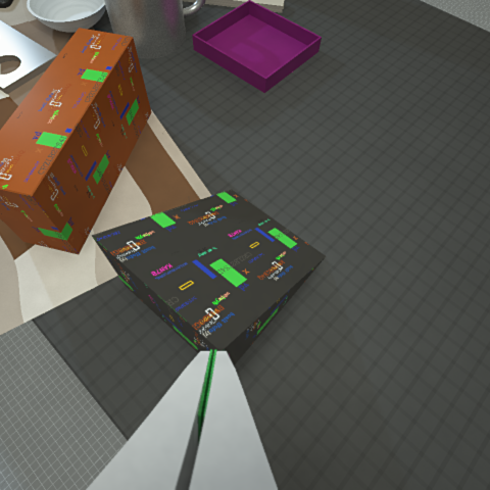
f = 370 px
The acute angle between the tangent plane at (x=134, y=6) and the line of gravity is 0°.
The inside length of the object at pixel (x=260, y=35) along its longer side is 0.11 metres.
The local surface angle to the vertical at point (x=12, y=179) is 90°.
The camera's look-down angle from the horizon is 61°.
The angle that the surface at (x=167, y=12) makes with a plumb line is 0°.
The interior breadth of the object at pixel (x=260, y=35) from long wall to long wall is 0.10 metres.
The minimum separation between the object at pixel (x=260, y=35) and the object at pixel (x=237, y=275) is 0.14 metres.
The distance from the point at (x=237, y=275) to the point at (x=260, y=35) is 0.36 metres.
